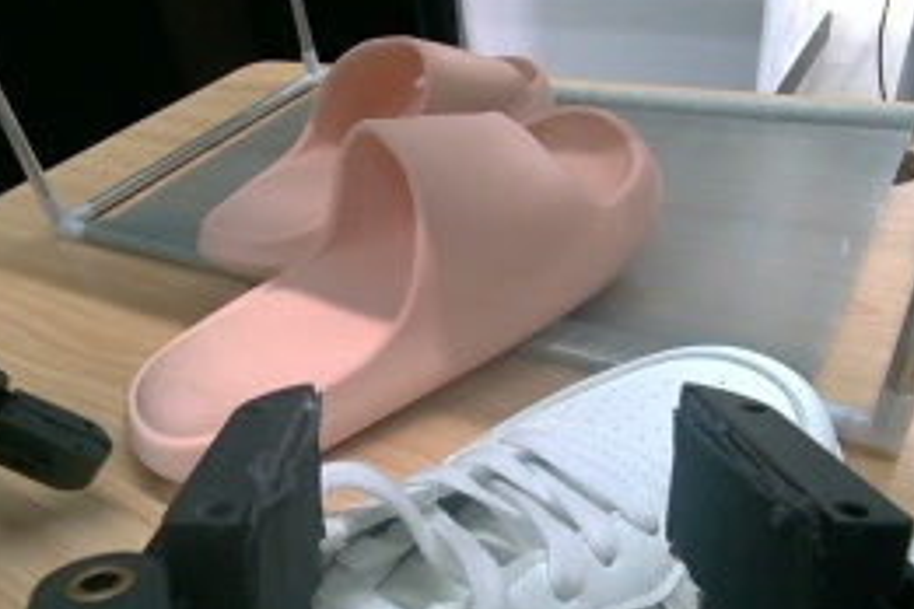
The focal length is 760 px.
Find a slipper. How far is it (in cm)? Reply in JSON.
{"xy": [492, 215], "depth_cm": 28.6}
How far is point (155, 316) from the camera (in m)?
0.400
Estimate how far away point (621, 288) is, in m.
0.348
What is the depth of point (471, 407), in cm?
30.9
